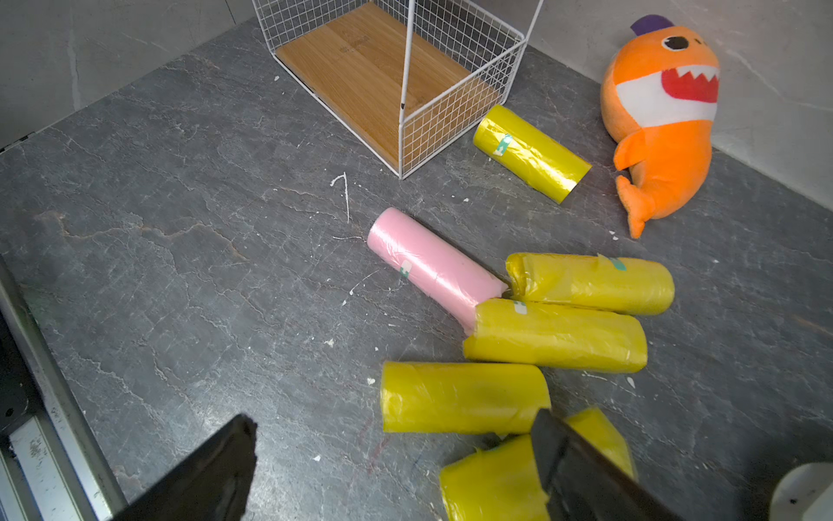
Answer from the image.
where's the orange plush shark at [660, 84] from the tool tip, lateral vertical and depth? 27.4 centimetres to the right, 10.7 centimetres up, 29.6 centimetres forward
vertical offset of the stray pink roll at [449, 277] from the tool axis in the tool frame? 4.4 centimetres down
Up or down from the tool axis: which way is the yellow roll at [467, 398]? down
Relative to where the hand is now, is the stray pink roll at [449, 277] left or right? right
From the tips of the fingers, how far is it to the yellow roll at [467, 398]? about 14.8 centimetres
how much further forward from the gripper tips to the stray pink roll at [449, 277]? about 17.2 centimetres
